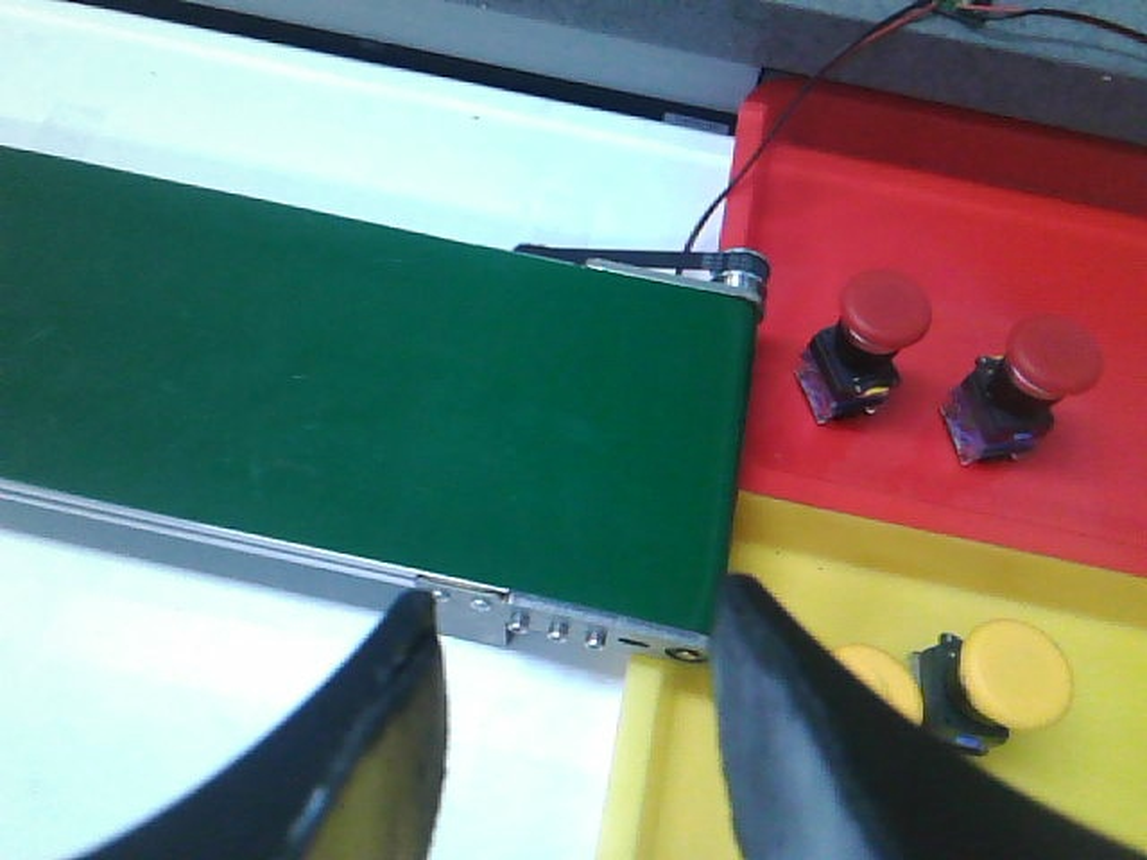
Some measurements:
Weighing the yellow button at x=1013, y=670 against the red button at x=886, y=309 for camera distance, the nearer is the yellow button.
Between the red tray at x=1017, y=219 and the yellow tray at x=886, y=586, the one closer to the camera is the yellow tray.
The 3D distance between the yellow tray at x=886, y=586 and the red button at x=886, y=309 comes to 5 in.
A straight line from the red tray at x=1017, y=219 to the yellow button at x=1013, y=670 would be 12 in long.
